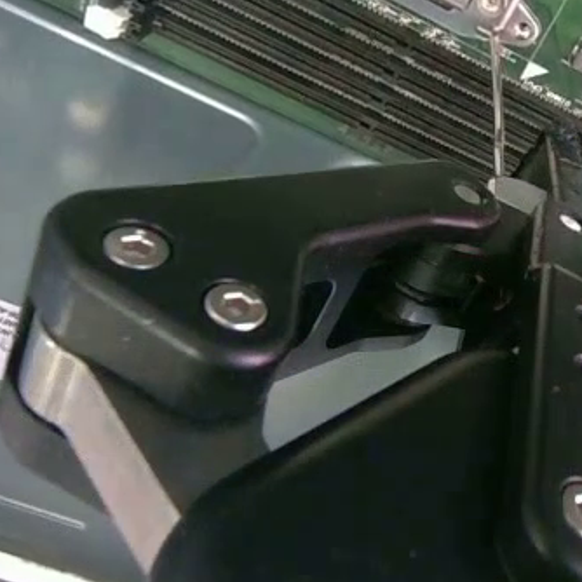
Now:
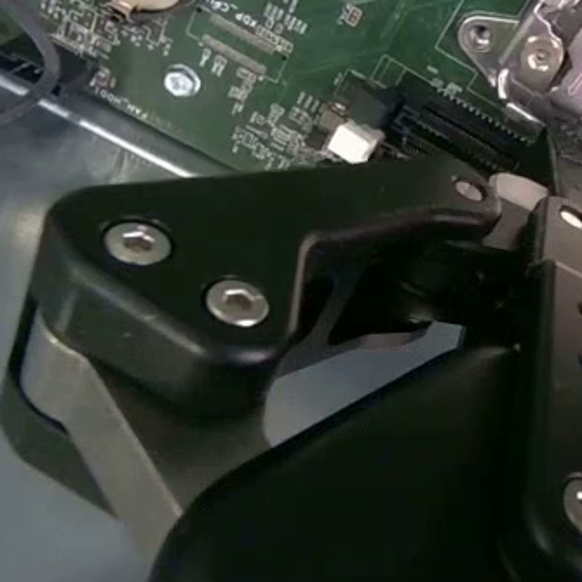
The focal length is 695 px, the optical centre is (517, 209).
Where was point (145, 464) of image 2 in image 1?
on the gripper
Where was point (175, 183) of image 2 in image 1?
on the gripper
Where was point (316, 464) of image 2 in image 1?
on the gripper
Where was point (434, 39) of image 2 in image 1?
out of view
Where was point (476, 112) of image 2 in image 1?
out of view
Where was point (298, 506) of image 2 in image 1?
on the gripper
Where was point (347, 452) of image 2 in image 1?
on the gripper
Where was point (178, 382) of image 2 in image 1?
on the gripper
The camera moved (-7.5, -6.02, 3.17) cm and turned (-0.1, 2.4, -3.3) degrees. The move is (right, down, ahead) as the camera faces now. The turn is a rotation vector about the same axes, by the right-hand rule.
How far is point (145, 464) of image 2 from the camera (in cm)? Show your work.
Match in image 1: it moves with the camera, so can't triangulate
Depth by eye ~ 6.3 cm
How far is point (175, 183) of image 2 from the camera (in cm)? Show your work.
Match in image 1: it moves with the camera, so can't triangulate
Depth by eye ~ 8.1 cm
